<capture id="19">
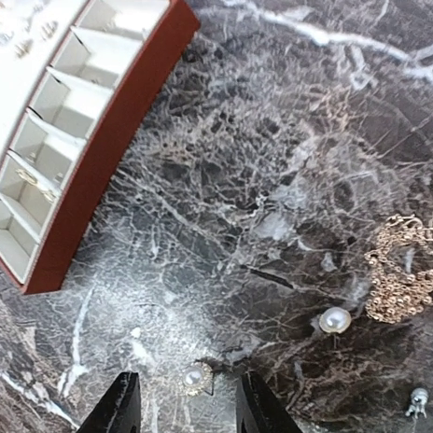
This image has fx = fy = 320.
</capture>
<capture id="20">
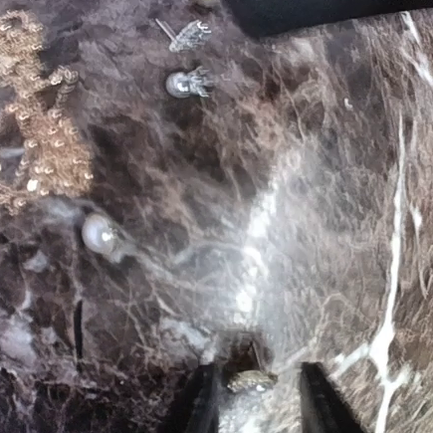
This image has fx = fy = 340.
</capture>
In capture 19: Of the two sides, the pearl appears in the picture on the right.
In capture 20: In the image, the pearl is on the left.
